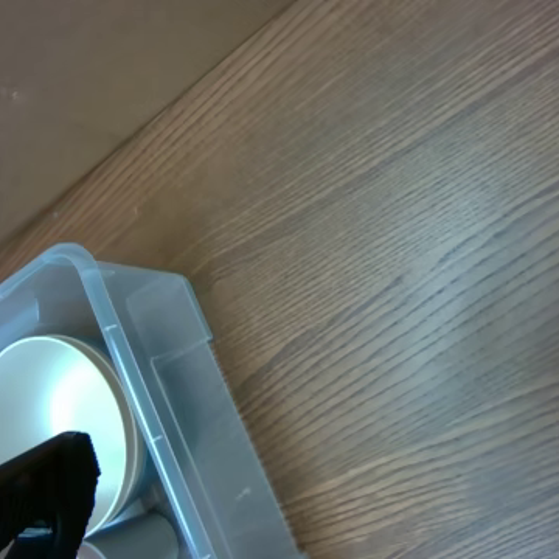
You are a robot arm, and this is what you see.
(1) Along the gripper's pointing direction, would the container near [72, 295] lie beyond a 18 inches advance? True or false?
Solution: false
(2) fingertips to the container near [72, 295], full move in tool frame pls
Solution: left by 8 inches, down by 4 inches, forward by 11 inches
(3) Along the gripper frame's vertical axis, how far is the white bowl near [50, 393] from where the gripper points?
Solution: down by 8 inches
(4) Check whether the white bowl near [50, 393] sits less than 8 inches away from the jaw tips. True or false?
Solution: false
